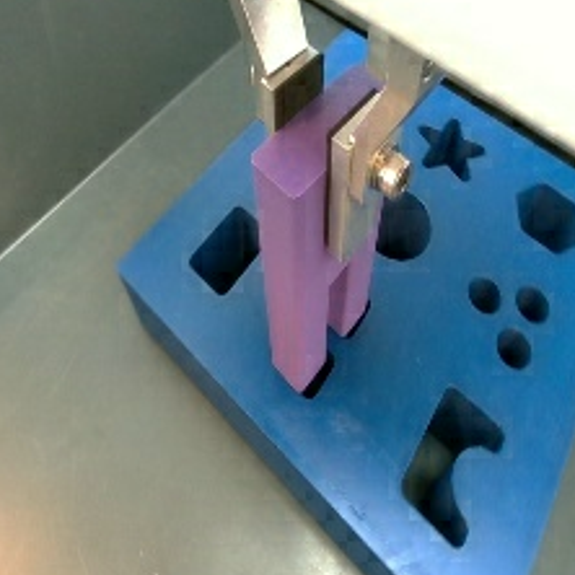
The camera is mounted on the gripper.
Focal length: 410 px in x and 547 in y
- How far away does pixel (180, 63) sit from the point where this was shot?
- 0.356 m
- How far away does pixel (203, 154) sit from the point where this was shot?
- 0.333 m
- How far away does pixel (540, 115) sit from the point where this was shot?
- 0.064 m
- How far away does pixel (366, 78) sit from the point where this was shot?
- 0.139 m
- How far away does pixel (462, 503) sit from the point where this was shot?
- 0.175 m
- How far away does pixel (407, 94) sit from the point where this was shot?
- 0.097 m
